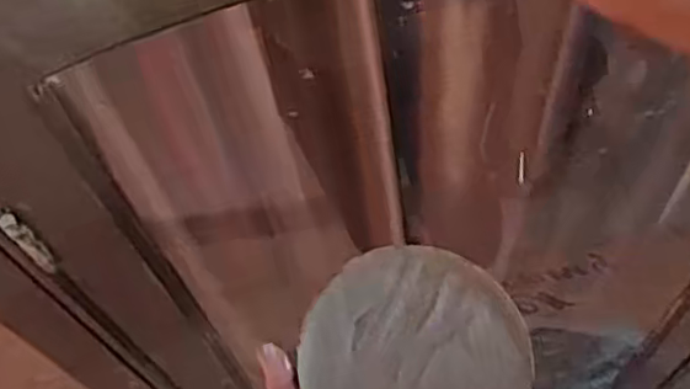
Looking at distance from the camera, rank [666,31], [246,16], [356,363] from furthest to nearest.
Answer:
[246,16] > [356,363] > [666,31]

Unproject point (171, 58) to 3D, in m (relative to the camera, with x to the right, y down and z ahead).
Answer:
(-0.170, -0.134, 0.745)

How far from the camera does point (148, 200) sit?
3.229ft

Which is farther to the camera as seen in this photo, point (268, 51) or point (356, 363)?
point (268, 51)

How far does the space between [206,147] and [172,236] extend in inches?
8.33

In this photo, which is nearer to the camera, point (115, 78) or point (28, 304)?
point (28, 304)

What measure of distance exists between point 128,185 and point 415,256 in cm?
54.7

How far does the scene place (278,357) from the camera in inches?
18.43

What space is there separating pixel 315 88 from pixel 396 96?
0.082m

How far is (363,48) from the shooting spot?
26.52 inches

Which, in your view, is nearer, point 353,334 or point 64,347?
point 353,334

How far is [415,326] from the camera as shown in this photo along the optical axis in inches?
19.36

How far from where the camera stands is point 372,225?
90.3cm

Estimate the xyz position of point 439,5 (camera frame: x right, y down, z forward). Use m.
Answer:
(0.088, -0.175, 0.683)

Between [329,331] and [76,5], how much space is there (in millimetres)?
246

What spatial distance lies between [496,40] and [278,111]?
0.237 meters

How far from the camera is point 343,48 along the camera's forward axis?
2.242 feet

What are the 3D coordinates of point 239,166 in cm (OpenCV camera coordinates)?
(-12.5, -3.3, 89.3)

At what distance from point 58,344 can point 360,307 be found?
41.2cm

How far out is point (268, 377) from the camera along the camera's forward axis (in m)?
0.466

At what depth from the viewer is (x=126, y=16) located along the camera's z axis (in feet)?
1.299

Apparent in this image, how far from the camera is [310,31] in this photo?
0.680 metres

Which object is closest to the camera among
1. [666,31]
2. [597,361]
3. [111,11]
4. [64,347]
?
[666,31]
